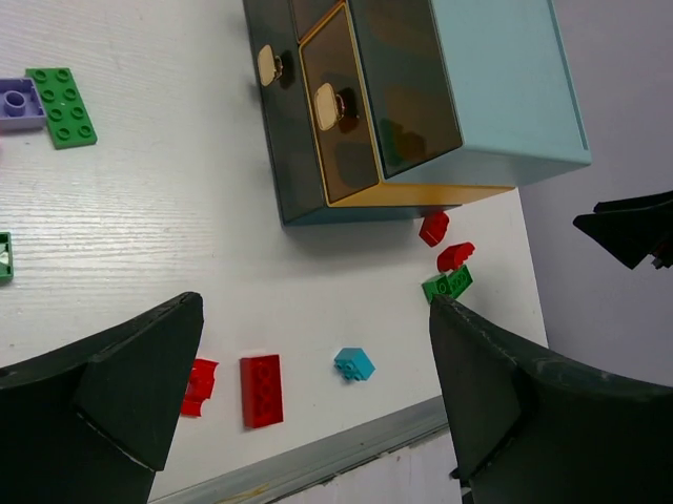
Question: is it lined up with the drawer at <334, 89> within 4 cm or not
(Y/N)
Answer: N

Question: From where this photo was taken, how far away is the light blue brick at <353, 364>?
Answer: 45.1 cm

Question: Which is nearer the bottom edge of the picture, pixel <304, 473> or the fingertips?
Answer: pixel <304, 473>

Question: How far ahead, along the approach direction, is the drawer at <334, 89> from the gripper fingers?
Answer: 26.7 cm

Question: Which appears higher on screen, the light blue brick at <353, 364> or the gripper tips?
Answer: the gripper tips

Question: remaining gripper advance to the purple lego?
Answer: 19.9 cm

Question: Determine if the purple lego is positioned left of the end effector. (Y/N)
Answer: Y

